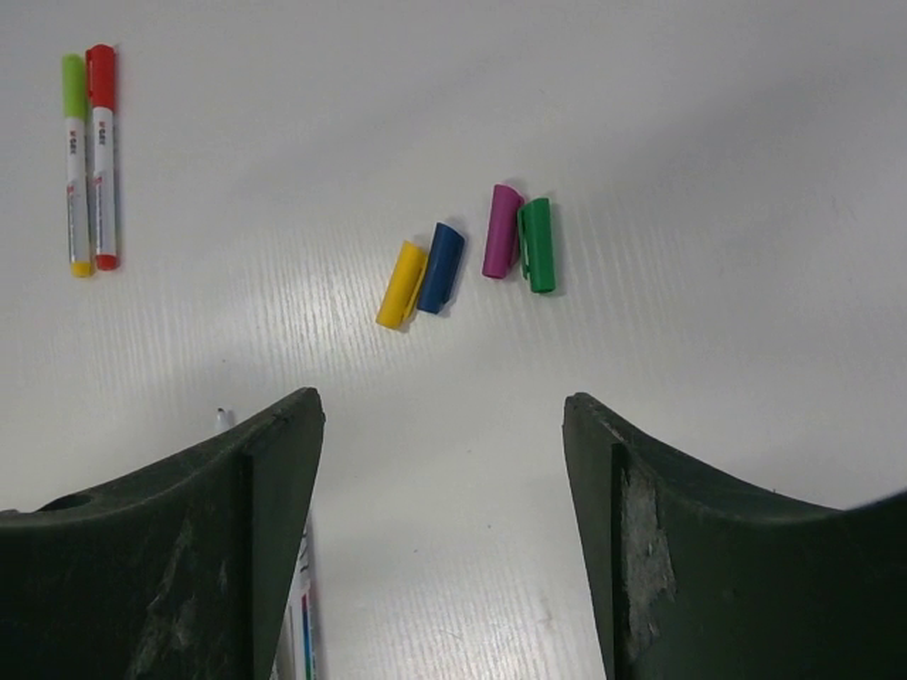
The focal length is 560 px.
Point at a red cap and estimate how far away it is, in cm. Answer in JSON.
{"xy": [102, 55], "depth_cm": 33.7}
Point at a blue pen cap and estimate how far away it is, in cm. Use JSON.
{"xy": [445, 254], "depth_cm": 25.9}
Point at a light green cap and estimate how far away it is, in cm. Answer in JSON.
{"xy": [74, 64], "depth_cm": 34.4}
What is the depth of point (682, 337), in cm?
23.2
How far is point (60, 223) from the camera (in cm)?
34.3
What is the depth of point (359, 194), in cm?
28.3
